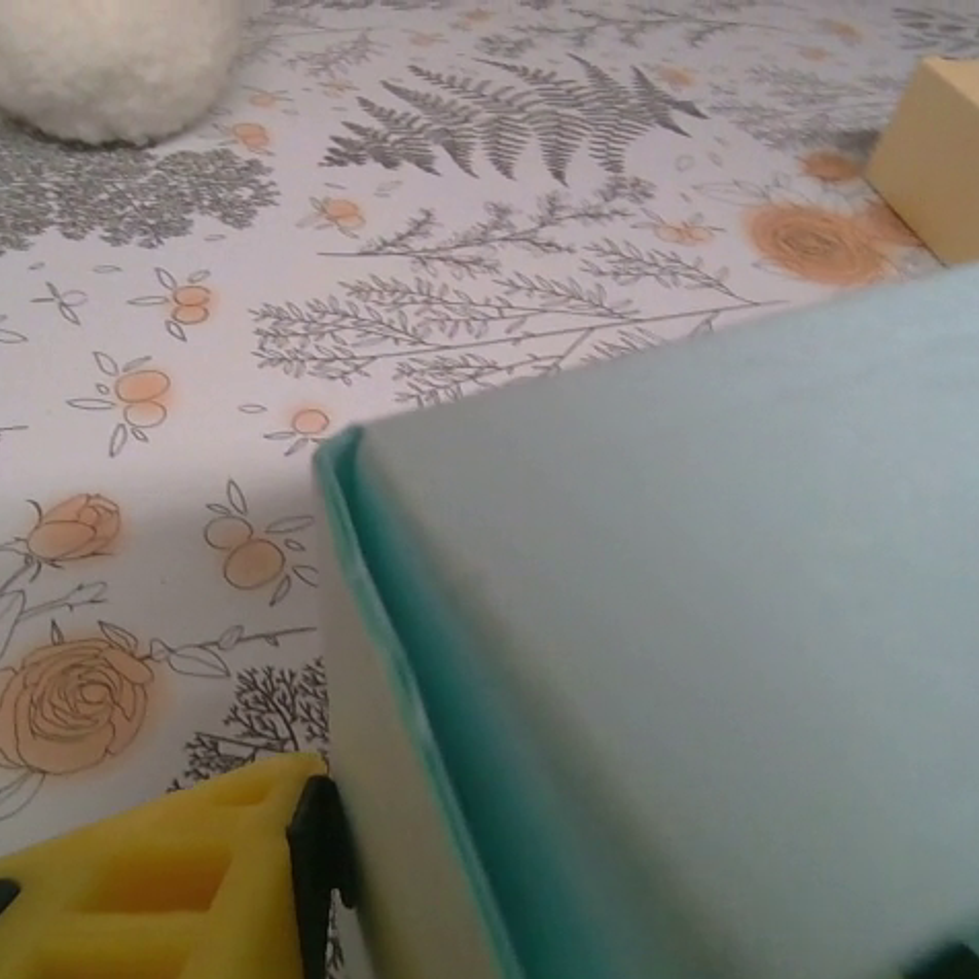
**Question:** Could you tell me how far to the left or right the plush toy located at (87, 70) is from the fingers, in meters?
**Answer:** Maybe 0.092 m to the left.

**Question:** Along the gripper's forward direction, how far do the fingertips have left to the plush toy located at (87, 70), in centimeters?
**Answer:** Around 19.1 cm forward.

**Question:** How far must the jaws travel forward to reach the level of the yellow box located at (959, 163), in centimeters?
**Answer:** Around 19.7 cm to go.

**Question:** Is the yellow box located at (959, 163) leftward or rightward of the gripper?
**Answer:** Going by the photo, right.

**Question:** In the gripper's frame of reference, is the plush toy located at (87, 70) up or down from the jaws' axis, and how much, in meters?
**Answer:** It's 0.082 m up in the gripper's frame.

